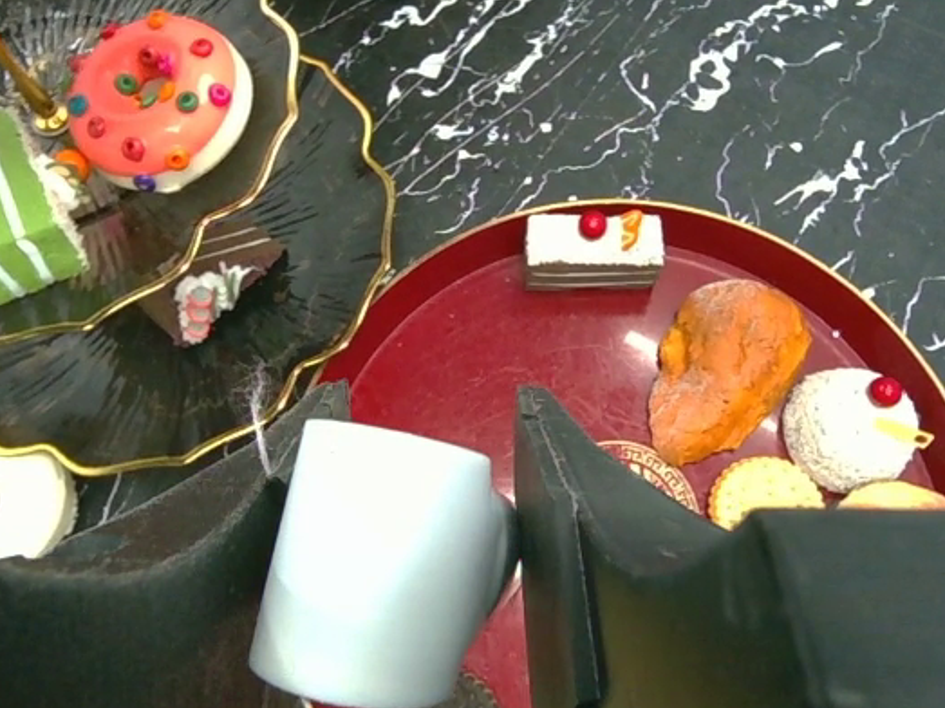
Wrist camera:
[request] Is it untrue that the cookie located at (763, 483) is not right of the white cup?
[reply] yes
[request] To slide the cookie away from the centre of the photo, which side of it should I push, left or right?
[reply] left
